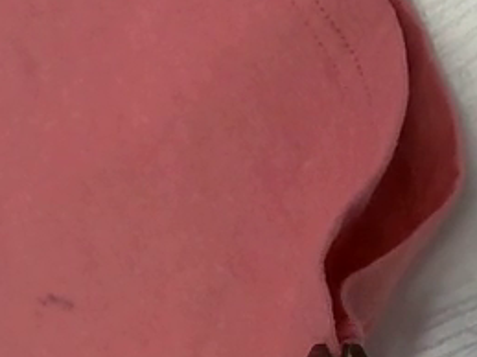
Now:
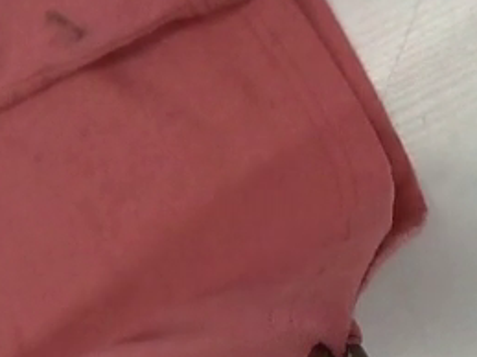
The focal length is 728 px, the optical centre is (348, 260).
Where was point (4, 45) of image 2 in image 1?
out of view
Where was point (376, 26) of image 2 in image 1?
out of view
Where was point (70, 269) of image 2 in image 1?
out of view
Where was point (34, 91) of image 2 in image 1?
out of view
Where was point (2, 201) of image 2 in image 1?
out of view
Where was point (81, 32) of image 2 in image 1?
out of view
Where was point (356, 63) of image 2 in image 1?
out of view
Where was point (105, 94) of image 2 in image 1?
out of view
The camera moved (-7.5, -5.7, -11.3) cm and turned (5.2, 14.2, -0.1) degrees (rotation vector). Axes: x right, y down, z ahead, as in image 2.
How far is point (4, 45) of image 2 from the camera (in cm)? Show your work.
In image 1: out of view, so can't triangulate
Depth ≈ 27.7 cm
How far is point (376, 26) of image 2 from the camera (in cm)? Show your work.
In image 1: out of view, so can't triangulate
Depth ≈ 27.6 cm
